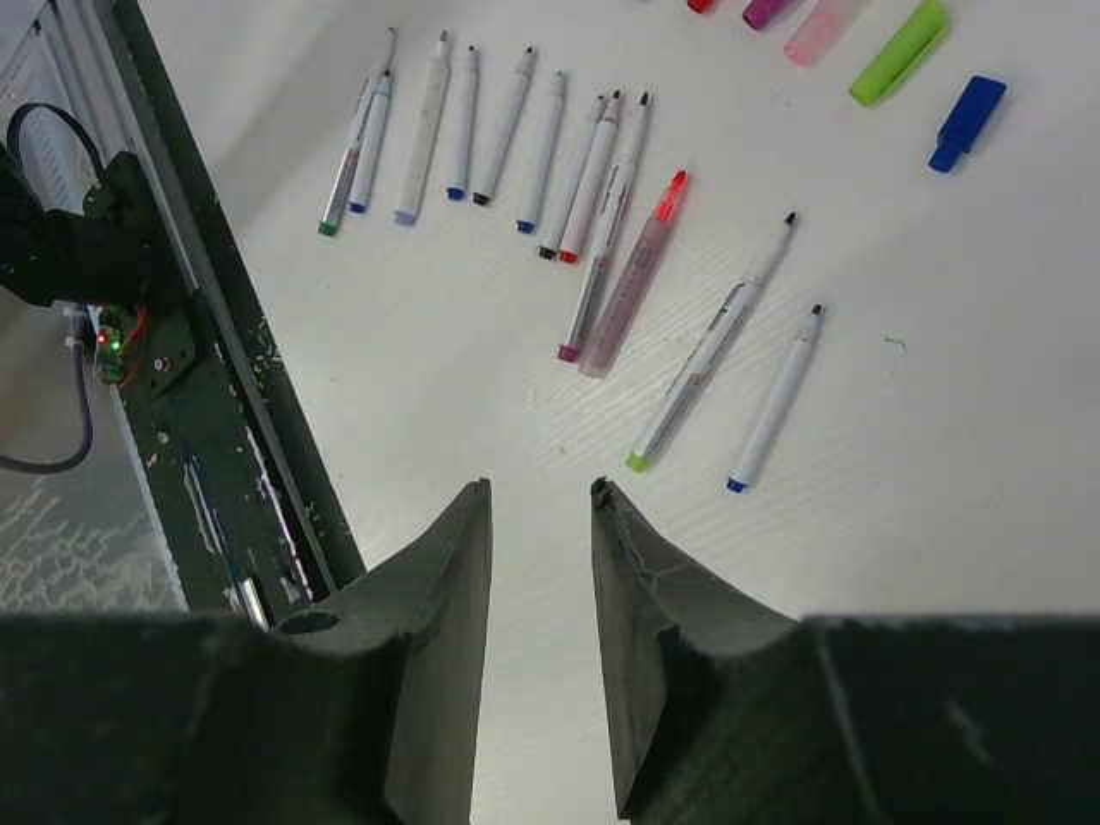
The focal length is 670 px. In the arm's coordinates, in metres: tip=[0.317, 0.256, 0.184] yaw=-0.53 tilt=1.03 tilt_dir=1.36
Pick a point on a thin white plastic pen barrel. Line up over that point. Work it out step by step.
Thin white plastic pen barrel: pixel (788, 378)
Where the gripper would land: (720, 471)
Offset right in the picture ~ 0.031 m
Offset up in the picture ~ 0.040 m
Picture right, in the arm's axes = (cos(yaw), sin(yaw)) = (cos(-0.53), sin(-0.53)) = (0.863, -0.506)
Picture up, in the arm's axes = (-sin(yaw), cos(yaw)) = (0.506, 0.863)
Move = offset right * picture right + offset up * picture up = 0.031 * (0.863, -0.506) + 0.040 * (0.506, 0.863) = (0.047, 0.019) m
New position = tip + move = (0.317, 0.256) + (0.047, 0.019) = (0.364, 0.275) m
Distance to move = sqrt(0.047**2 + 0.019**2) = 0.051 m
Lined up before the move (within 0.02 m)? 0.051 >= 0.02, so no
